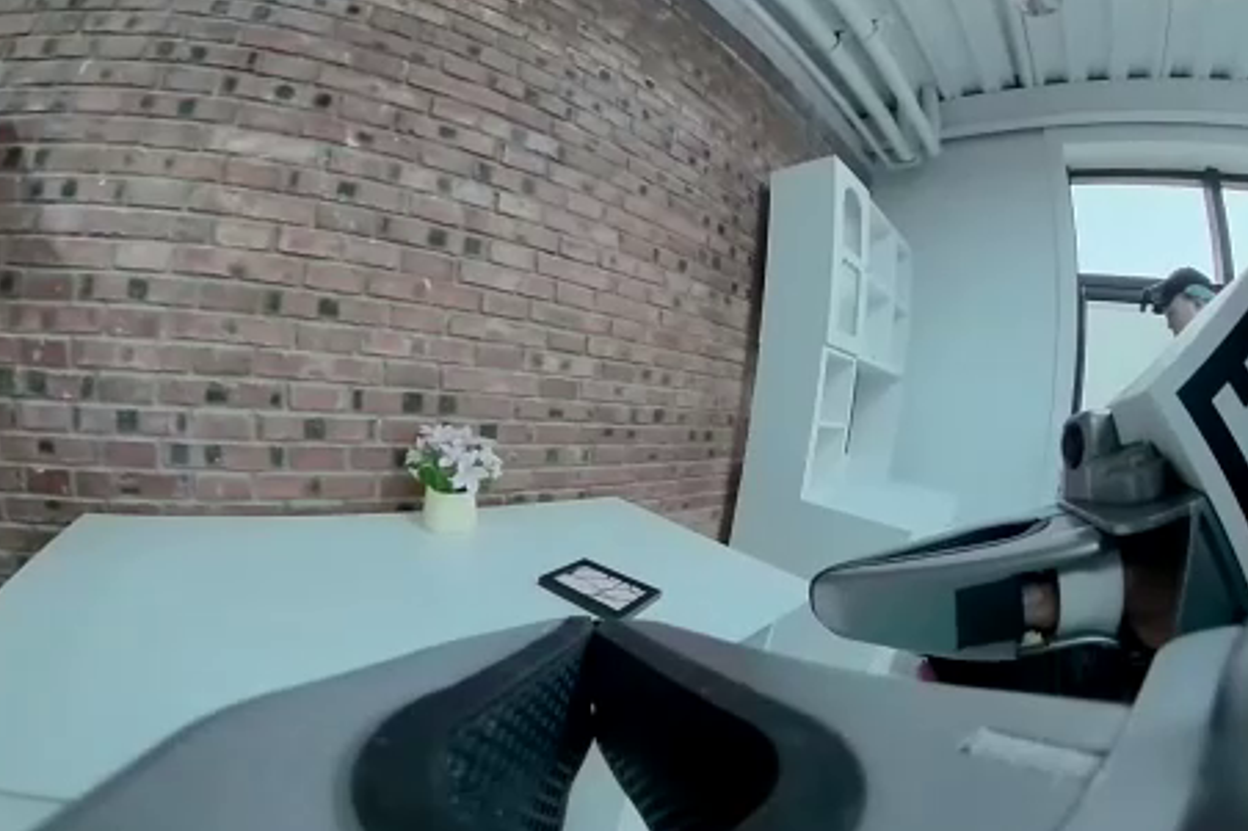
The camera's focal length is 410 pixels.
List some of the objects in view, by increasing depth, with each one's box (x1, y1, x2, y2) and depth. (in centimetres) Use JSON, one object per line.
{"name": "potted flower plant", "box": [406, 422, 503, 533], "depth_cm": 71.5}
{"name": "white shelf cabinet", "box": [732, 157, 953, 668], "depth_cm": 133.7}

